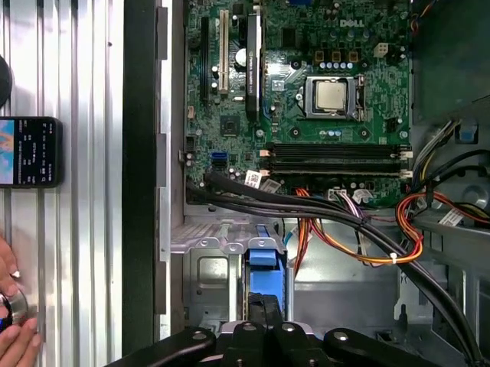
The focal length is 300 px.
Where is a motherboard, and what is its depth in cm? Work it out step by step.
Position in the image: (298, 95)
Edge pixels: (186, 103), (409, 103)
Span in pixels = 409 - 186 = 223 px
Actual span ≈ 24.5 cm
Depth = focal length * actual span / span in pixels = 300 * 24.5 / 223 = 33.0 cm
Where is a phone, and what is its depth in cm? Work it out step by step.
Position in the image: (31, 141)
Edge pixels: (31, 117), (31, 187)
Span in pixels = 187 - 117 = 70 px
Actual span ≈ 7.9 cm
Depth = focal length * actual span / span in pixels = 300 * 7.9 / 70 = 33.9 cm
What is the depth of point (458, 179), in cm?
33.8
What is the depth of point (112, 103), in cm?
34.8
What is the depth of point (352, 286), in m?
0.345
